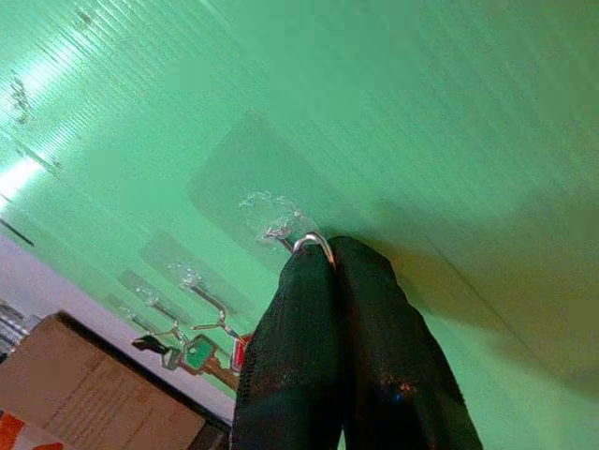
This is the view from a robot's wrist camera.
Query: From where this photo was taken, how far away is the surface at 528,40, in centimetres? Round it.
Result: It's roughly 5 cm from the lens.
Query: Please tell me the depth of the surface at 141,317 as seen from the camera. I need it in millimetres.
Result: Estimated at 298 mm.
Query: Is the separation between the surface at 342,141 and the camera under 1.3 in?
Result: no
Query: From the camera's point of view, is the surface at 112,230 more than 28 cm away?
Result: no
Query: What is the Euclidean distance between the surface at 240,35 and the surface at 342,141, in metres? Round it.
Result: Roughly 0.03 m.
